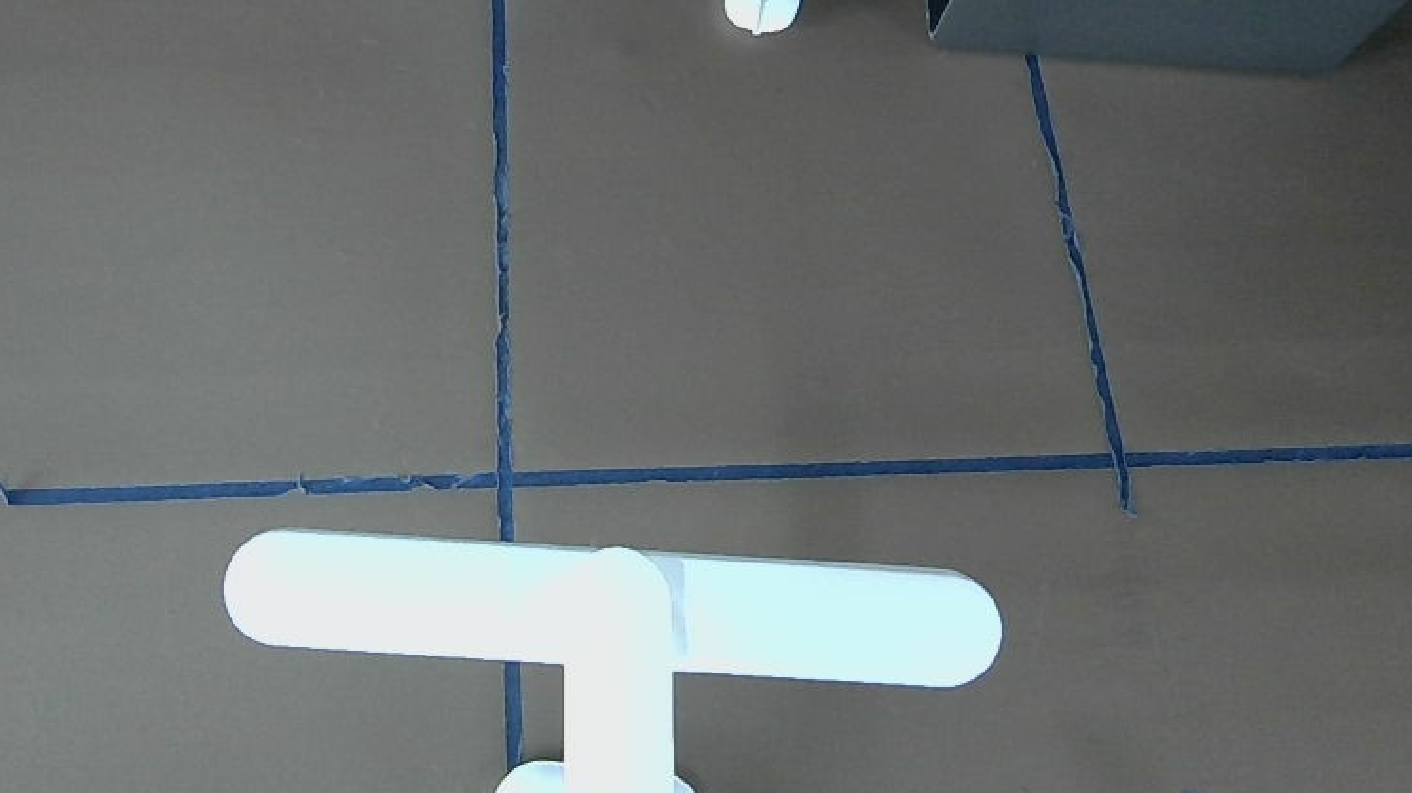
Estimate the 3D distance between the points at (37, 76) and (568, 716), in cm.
71.2
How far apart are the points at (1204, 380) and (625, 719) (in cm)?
61.1
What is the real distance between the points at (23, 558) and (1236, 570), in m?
0.760
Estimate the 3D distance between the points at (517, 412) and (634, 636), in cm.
40.1
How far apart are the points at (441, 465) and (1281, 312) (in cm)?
59.1
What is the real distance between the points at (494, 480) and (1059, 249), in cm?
42.9
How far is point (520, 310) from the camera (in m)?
0.883
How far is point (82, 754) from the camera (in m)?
0.755
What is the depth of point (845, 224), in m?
0.923
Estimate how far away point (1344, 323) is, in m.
0.912
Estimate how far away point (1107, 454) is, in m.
0.862
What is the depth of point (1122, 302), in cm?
91.0
